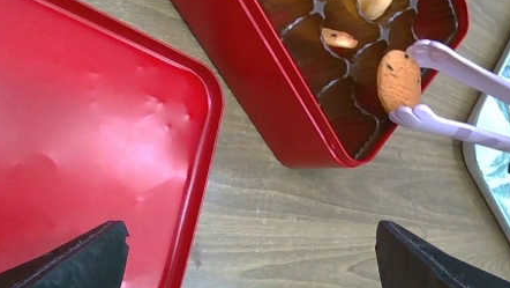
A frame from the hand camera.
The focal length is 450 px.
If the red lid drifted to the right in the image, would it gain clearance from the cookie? no
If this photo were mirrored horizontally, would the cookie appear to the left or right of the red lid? left
